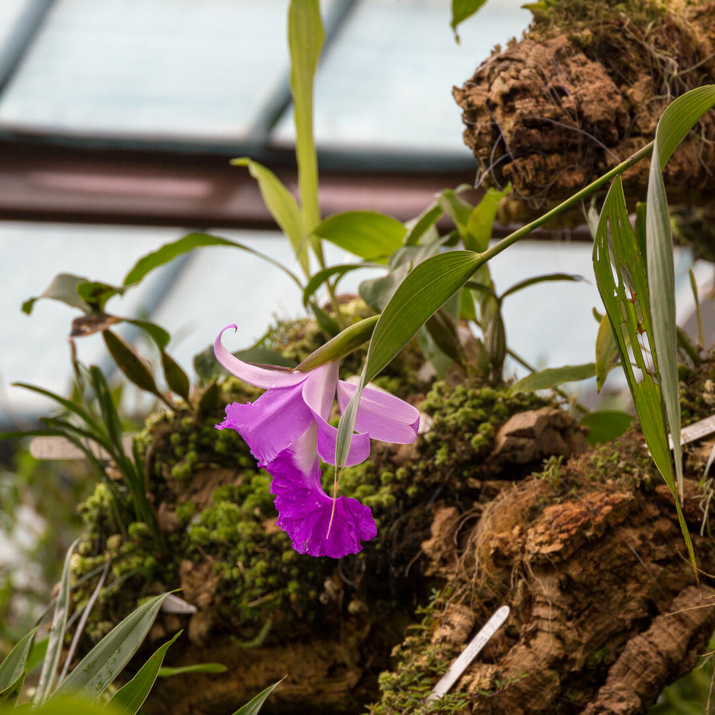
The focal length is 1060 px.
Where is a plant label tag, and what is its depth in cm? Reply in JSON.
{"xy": [469, 654], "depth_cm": 63.8}
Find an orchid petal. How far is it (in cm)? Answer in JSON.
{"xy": [317, 510], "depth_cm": 53.9}
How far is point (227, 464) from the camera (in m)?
0.870
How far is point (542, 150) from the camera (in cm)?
69.5
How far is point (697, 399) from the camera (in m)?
0.723
